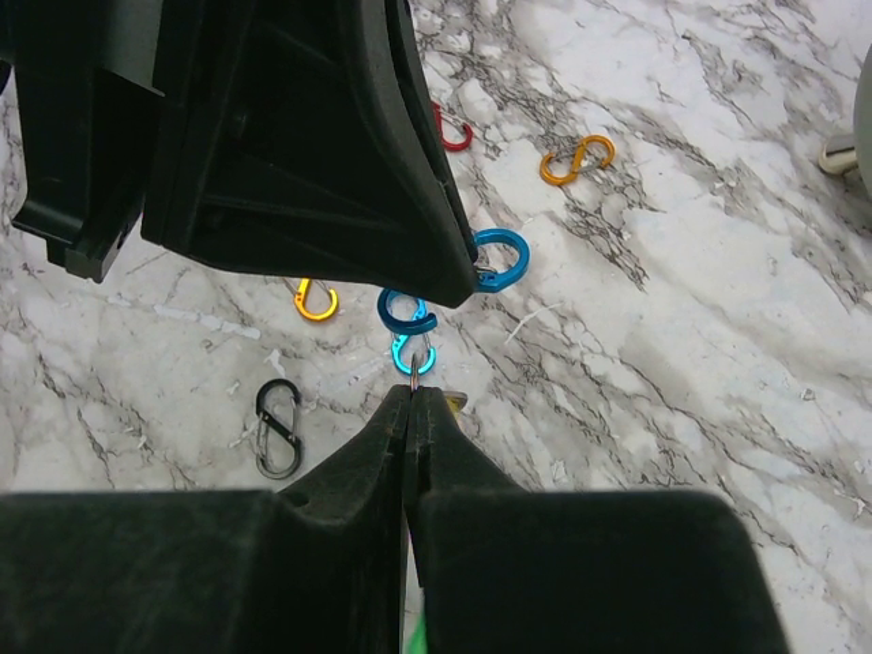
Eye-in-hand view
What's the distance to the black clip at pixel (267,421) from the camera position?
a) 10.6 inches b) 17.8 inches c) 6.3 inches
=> a
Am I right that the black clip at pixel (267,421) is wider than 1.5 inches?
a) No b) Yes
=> a
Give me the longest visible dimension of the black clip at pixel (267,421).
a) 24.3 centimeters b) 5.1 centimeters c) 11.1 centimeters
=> b
